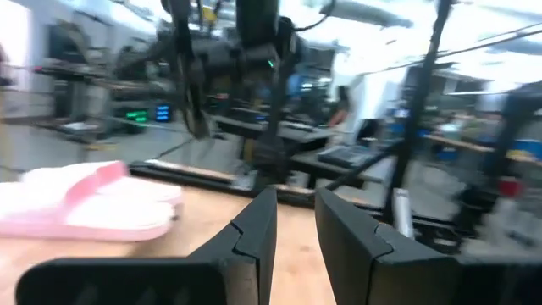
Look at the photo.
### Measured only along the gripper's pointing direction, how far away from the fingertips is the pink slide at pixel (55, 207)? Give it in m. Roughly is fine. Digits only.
0.20

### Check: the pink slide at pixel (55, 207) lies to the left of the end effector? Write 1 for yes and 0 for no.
1

